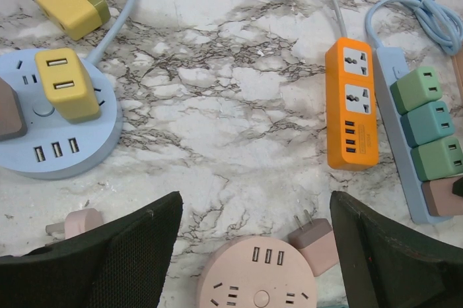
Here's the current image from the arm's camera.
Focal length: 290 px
Q1. Turning the photo 90 degrees so its right edge becomes the bottom, would the plug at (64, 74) be below or above the gripper?
A1. Above.

Q2. In a depth visualization where nearer surfaces are drawn brighter, which would appear darker, the orange power strip or the plug?
A2. The orange power strip.

Q3. To spot the plug near the beginning of an edge-to-edge sweep of the photo, should the sweep begin at the left or right edge?
A3. Left.

Q4. Gust hitting the orange power strip on its centre-facing side: would it move right or left in the photo?
A4. Right.

